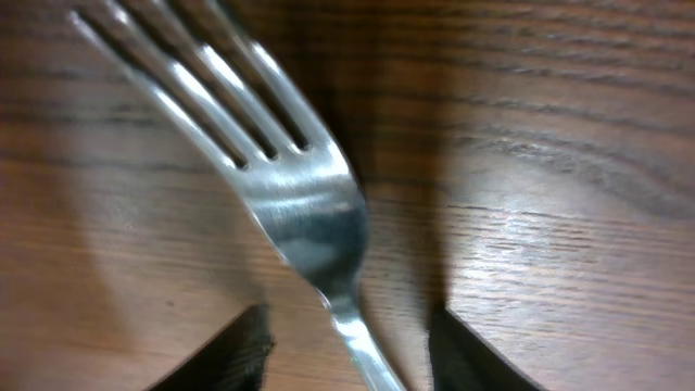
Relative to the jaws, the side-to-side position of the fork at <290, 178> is 0.4 in to the left.
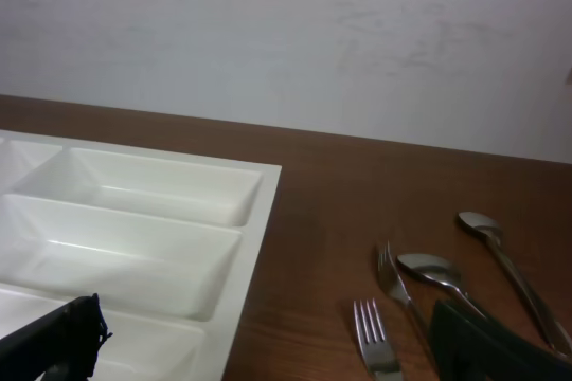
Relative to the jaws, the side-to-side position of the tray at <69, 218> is 7.5 in to the left.
